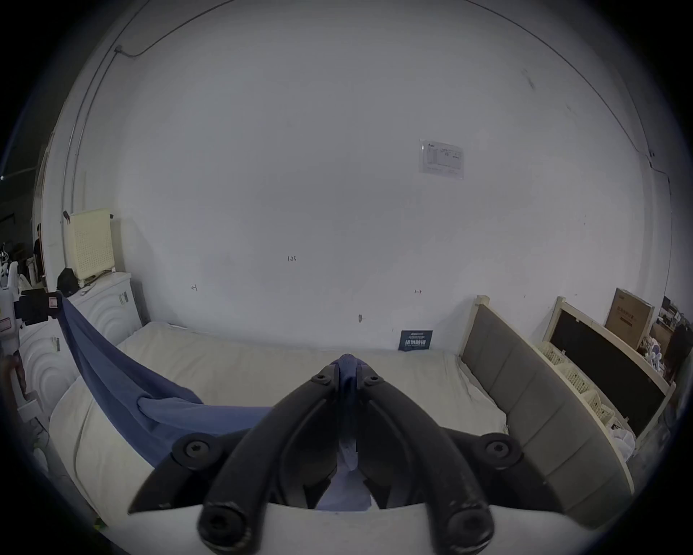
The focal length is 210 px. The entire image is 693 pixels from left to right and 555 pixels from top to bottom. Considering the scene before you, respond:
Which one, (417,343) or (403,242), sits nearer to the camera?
(403,242)

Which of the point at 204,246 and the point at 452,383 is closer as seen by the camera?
the point at 452,383

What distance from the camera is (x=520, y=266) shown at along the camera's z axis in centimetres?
89.3

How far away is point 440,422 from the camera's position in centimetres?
56.2

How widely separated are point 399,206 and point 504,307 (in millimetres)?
857

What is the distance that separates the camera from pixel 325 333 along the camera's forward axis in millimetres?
1017

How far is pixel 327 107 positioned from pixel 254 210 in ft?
1.885

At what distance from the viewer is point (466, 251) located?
88.4 cm

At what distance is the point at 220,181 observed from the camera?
79.5cm

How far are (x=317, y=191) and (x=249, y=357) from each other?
2.717ft

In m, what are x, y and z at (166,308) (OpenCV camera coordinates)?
(-1.211, 0.202, 1.020)

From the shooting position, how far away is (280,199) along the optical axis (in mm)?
830

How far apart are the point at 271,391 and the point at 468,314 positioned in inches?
40.47

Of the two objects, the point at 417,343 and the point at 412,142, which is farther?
the point at 417,343

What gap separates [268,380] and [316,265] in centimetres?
54.7

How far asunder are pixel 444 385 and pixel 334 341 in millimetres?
577

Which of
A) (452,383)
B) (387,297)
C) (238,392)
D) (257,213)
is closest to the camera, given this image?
(238,392)

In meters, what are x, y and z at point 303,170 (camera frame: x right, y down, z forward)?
(-0.183, -0.461, 0.792)

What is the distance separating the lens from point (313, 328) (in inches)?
39.72

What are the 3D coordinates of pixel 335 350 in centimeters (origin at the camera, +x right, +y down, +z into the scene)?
(-5.8, 37.4, 101.5)

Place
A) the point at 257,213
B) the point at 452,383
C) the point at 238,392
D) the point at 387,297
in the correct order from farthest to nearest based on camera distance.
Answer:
the point at 387,297 → the point at 257,213 → the point at 452,383 → the point at 238,392

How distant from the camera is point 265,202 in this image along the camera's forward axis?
83.3 centimetres

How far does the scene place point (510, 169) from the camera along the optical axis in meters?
0.739
